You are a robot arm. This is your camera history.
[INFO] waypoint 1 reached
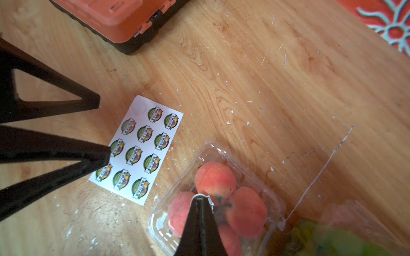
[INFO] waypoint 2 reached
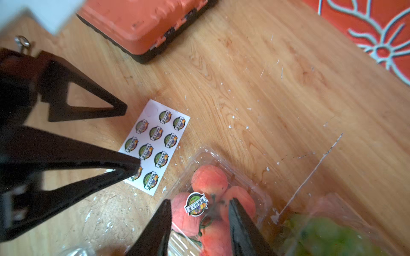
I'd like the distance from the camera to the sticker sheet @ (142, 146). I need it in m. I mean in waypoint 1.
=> 0.192 m
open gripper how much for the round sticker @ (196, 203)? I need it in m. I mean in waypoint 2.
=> 0.024 m
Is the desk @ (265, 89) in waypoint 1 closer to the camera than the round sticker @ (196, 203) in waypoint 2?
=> no
